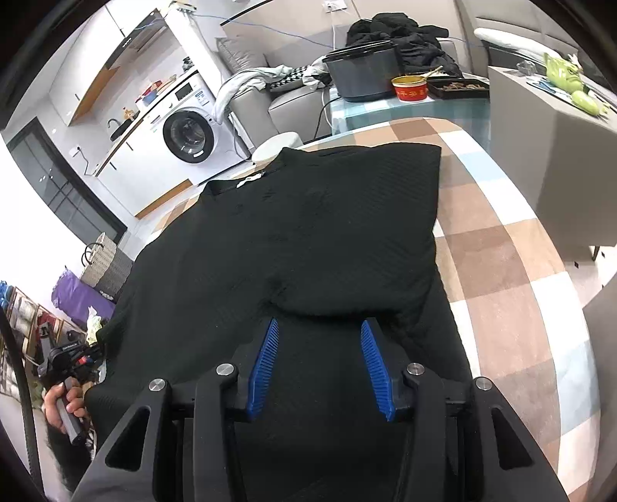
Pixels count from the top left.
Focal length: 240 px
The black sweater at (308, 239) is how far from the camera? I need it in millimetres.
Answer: 254
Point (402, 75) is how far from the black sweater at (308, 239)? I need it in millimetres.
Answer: 877
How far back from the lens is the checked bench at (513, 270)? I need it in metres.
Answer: 0.156
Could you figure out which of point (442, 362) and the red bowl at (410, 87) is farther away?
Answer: red bowl at (410, 87)
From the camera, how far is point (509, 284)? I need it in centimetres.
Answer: 15.3
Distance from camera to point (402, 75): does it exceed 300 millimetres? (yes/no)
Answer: Yes
